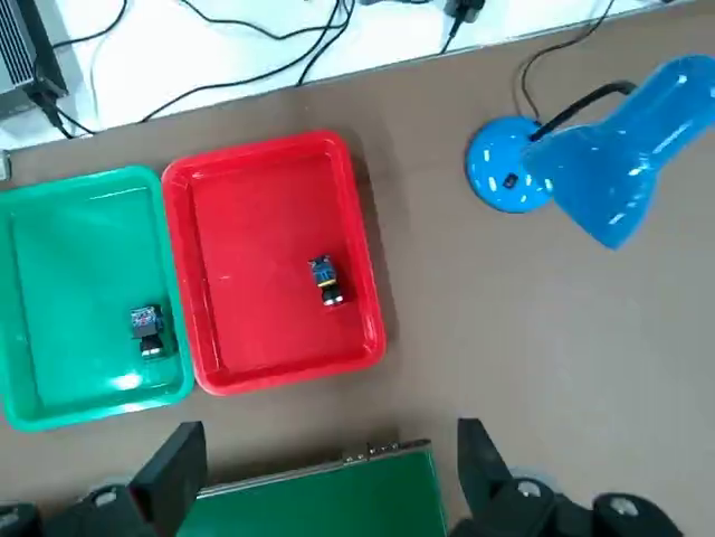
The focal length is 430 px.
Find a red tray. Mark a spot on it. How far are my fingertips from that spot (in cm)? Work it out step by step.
Where the fingertips would meet: at (335, 422), depth ≈ 15.6 cm
Red tray: at (254, 209), depth ≈ 62.2 cm
Forward = object depth - fingertip depth = 62.2 - 15.6 = 46.6 cm
Right of the fingertips ≈ -14.2 cm
Down from the fingertips ≈ -14.2 cm
Straight-line distance = √(forward² + right² + down²) = √(46.6² + (-14.2)² + (-14.2)²) = 50.7 cm
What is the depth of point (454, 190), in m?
0.62
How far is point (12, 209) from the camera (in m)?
0.62
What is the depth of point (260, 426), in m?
0.61
